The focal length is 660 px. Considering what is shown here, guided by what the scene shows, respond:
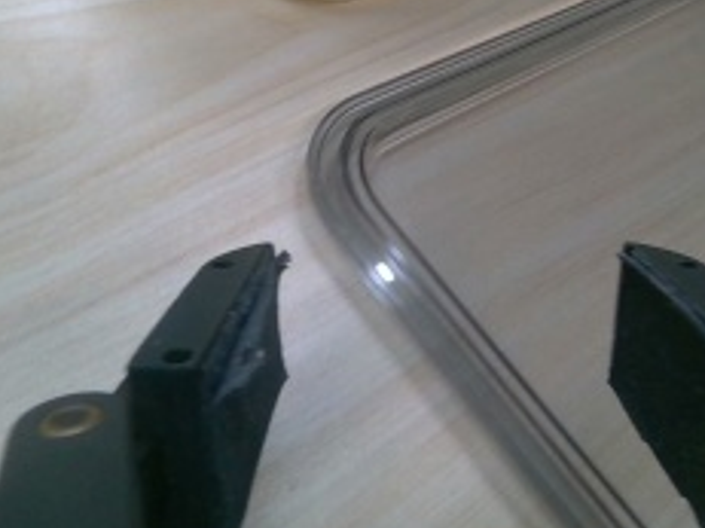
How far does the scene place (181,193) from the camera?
0.153 metres

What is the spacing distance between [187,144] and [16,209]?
40mm

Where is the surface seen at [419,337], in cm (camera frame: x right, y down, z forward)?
(1.5, 1.7, 15.0)

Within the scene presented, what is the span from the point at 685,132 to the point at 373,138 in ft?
0.347

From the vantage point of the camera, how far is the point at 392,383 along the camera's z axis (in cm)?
14.4

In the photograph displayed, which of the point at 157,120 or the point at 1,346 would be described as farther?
the point at 157,120

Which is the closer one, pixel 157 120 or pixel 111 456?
pixel 111 456

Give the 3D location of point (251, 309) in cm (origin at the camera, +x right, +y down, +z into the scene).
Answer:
(-1.3, 0.6, 8.9)

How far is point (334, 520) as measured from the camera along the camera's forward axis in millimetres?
128

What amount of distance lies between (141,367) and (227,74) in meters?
0.119

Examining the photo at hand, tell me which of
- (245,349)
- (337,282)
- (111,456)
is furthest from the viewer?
(337,282)

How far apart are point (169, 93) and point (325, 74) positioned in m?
0.042

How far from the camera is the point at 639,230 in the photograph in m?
0.180

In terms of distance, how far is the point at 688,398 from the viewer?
80 mm

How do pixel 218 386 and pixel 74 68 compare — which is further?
pixel 74 68

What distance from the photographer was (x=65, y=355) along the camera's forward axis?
0.131 meters

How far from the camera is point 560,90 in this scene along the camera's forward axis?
0.656ft

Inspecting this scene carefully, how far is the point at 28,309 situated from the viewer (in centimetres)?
13.3

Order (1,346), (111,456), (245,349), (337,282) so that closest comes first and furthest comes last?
1. (111,456)
2. (245,349)
3. (1,346)
4. (337,282)

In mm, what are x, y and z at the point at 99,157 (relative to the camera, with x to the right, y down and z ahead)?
(-57, -24, 153)

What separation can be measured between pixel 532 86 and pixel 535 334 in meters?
0.082

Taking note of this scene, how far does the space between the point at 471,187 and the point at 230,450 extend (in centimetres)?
11.4

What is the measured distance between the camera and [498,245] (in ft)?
0.547
